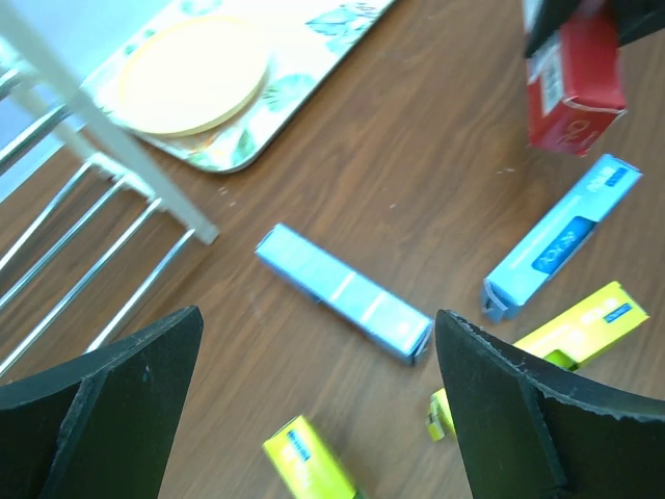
> In pixel coordinates where y counts downward from the top row, which of the shiny bar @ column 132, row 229 or the yellow toothpaste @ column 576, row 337 has the larger y value?
A) the shiny bar B) the yellow toothpaste
B
> To place a caption next to the yellow toothpaste inside the gap between the yellow toothpaste and the gripper, should it sit to the left or right of the yellow toothpaste?
A) right B) left
B
> Seen from the wrist camera, if the shiny bar were carried over to a box held by the gripper, which way would the shiny bar move, left or right?
A) left B) right
B
> If this photo were turned upside down, would the shiny bar show up to the right or left of the yellow toothpaste?
A) right B) left
A
> A scanner reads this picture one horizontal line at a time, beginning with the bottom line. Which of the shiny bar or the yellow toothpaste does it reach first?
A) the shiny bar B) the yellow toothpaste
B
